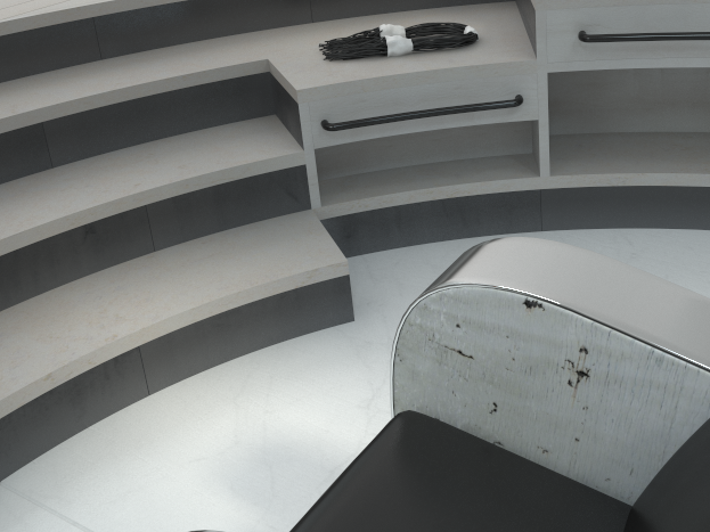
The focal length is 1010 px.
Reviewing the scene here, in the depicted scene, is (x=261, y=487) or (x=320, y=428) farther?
(x=320, y=428)

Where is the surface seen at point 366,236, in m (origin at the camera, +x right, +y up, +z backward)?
(0.03, 0.09, -2.89)

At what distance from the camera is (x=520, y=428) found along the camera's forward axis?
1434 millimetres

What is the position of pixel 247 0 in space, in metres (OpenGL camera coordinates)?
(-0.34, 0.85, -3.20)

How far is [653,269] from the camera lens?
2.67 meters

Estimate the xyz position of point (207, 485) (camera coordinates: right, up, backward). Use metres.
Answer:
(-0.29, -0.44, -2.08)

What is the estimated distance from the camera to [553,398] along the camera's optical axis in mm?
1377

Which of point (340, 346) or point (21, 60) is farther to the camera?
point (21, 60)

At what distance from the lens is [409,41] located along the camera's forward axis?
9.30 feet

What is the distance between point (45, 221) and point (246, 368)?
604 millimetres

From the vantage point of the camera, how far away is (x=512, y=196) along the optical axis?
9.45 ft

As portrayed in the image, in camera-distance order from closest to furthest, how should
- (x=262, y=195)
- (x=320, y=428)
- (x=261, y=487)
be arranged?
(x=261, y=487)
(x=320, y=428)
(x=262, y=195)

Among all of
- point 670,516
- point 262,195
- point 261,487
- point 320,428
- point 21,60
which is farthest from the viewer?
point 21,60

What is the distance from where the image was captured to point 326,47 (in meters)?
2.92

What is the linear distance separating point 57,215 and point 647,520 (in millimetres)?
1739

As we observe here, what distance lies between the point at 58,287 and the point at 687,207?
1.71m

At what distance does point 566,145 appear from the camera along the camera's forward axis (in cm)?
304

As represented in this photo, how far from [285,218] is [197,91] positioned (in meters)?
0.48

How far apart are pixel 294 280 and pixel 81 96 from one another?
841 mm

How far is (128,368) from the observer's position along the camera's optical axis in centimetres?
233

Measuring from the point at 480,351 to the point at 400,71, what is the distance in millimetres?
1455

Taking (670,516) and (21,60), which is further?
(21,60)

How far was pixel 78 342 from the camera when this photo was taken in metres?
2.30
